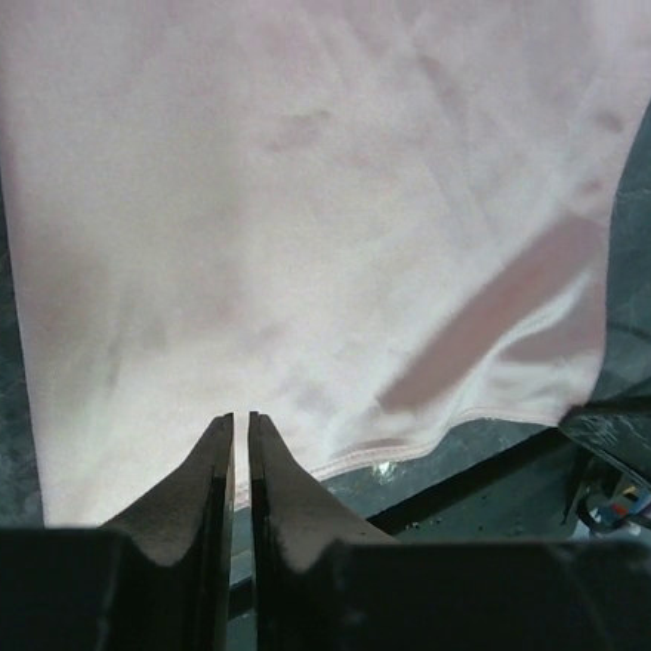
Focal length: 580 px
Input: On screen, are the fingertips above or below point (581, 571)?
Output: above
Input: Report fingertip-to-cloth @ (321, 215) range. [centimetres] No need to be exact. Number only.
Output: 8
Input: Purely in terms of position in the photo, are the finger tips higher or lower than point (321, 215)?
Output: lower
